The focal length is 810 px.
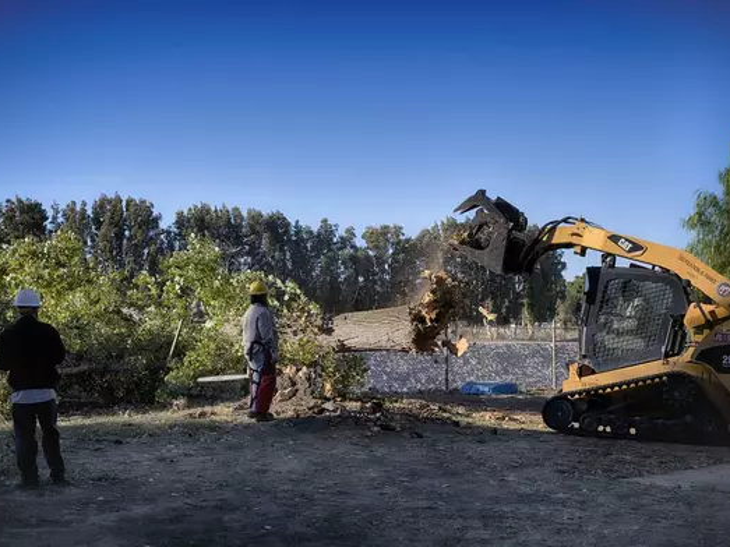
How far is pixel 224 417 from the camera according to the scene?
10.8 metres

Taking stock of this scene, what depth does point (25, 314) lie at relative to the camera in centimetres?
674

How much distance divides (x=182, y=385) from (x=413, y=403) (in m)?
3.92

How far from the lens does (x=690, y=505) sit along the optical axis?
6.44 m

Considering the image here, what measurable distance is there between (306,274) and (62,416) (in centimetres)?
3906

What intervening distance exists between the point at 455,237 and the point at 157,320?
5.97m

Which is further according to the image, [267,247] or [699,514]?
[267,247]

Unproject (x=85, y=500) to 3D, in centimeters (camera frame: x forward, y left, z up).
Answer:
(621, 216, -176)

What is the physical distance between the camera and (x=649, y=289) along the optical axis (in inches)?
414

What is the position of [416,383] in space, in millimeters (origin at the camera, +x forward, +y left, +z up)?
(22018, -1398, -2975)

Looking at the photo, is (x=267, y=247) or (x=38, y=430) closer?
(x=38, y=430)

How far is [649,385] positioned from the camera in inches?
409

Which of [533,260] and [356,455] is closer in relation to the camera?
[356,455]

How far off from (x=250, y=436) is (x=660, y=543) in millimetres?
5270

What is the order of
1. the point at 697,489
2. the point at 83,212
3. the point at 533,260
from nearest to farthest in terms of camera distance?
the point at 697,489 < the point at 533,260 < the point at 83,212

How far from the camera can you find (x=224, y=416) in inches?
430

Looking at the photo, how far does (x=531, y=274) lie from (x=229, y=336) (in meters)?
5.42

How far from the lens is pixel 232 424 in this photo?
10183 millimetres

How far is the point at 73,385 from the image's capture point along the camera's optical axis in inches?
519

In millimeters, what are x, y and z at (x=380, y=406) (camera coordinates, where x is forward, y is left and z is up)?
(11049, -208, -1819)

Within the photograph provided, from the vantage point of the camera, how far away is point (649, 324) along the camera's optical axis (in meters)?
10.5

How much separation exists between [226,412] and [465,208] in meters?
4.41

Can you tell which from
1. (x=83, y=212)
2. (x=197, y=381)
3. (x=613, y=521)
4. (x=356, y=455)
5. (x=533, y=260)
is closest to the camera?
(x=613, y=521)
